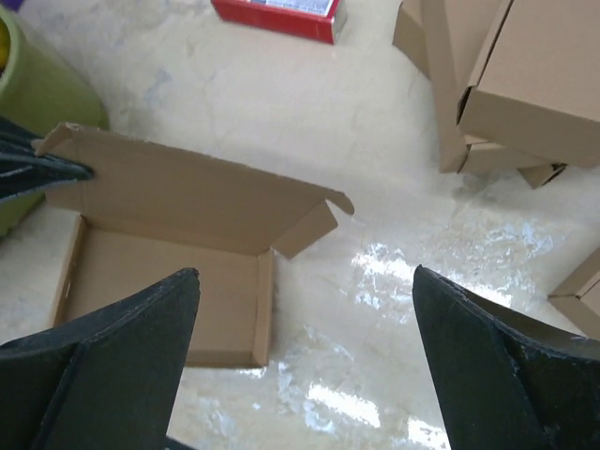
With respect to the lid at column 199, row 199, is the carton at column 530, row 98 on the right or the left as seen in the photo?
right
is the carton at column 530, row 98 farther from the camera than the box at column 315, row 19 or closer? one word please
closer
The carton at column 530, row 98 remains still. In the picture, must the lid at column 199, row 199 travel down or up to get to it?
up
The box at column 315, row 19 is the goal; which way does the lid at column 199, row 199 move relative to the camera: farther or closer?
farther
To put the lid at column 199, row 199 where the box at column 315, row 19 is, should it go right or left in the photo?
right
